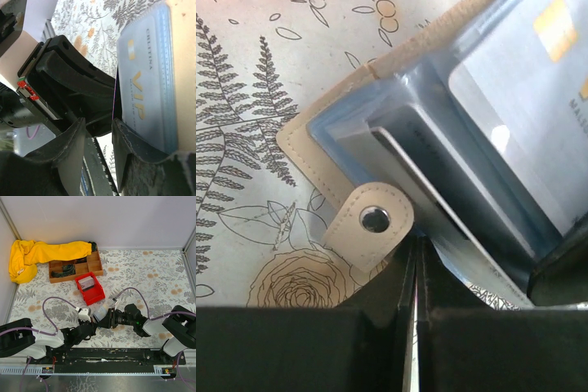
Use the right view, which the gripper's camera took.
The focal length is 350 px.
Prompt: Please report the distance between the fingertips and the grey card at (427,163). Report lengths in centimeters. Digits only.
Response: 6.6

